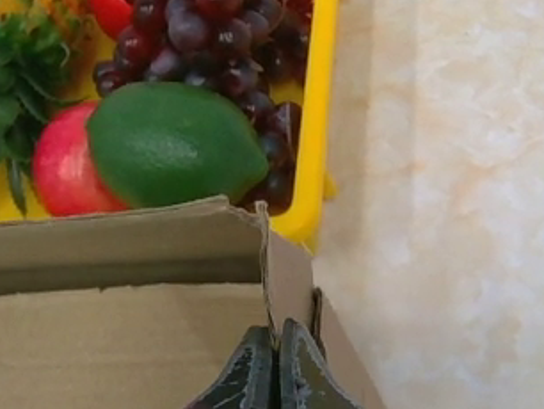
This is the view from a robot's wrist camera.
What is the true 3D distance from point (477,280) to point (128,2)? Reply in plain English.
It's about 24 cm.
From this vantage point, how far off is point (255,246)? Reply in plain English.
It's 17 cm away.
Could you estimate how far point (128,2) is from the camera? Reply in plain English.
Estimated at 39 cm.
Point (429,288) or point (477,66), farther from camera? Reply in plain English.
Probably point (477,66).
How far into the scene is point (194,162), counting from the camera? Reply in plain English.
Looks like 31 cm.
